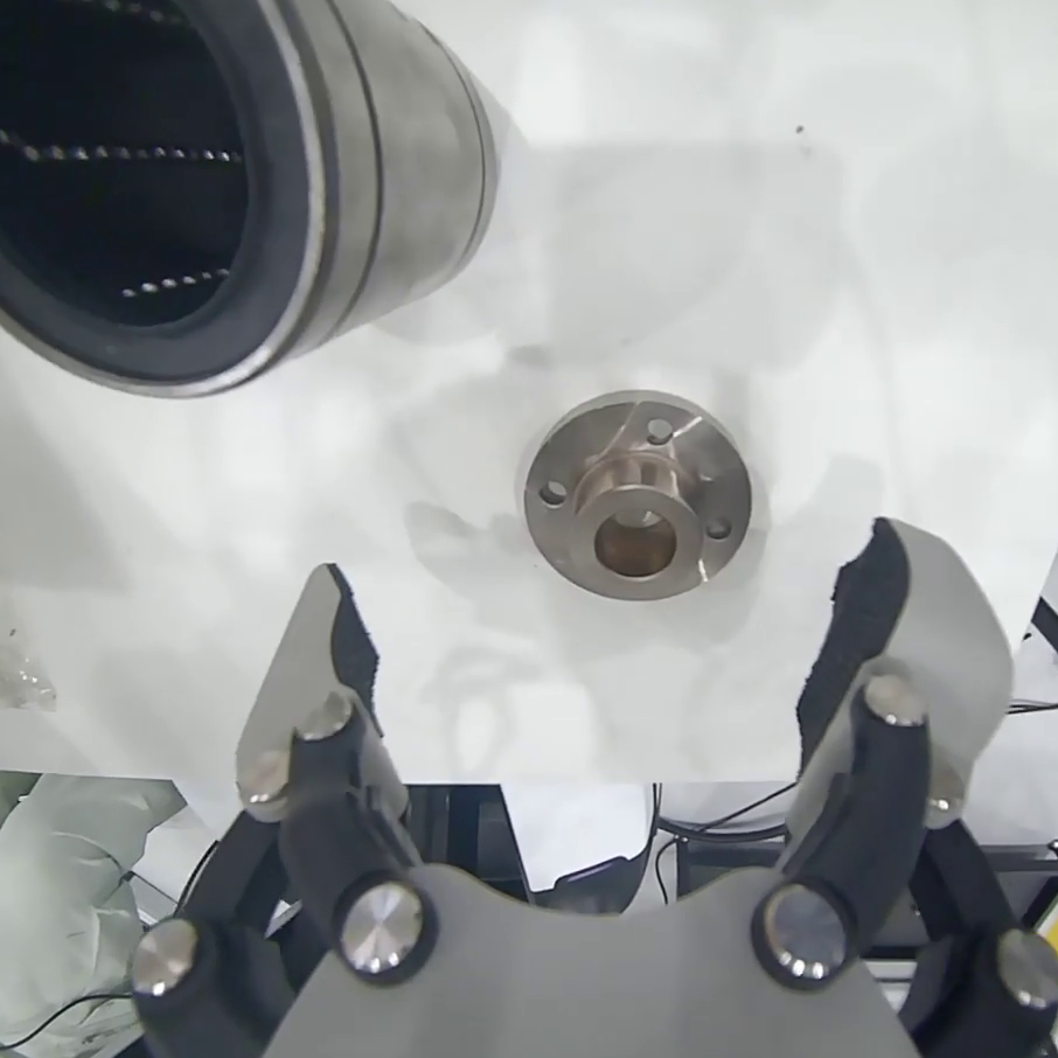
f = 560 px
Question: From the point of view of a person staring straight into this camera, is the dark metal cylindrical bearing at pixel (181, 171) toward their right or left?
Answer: right

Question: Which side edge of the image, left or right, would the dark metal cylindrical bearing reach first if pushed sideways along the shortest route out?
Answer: left

